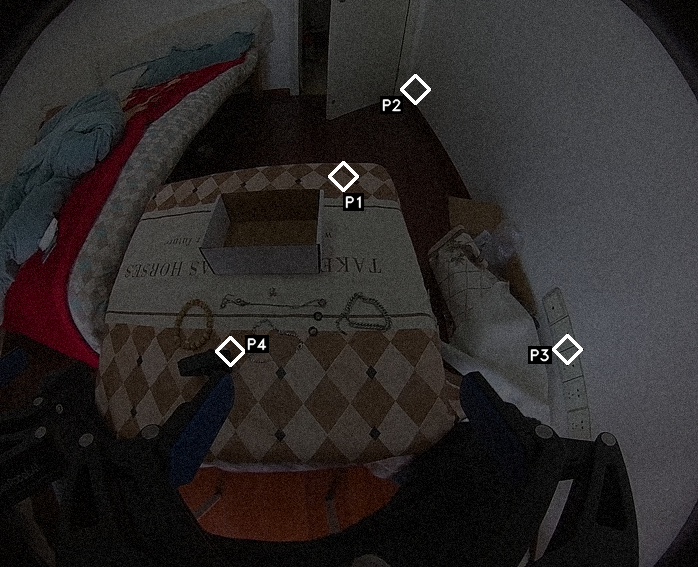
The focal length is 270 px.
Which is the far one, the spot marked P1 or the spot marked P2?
the spot marked P2
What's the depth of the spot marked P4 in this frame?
approx. 33.2 centimetres
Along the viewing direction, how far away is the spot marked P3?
approx. 55.8 centimetres
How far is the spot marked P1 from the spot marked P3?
approx. 74.9 centimetres
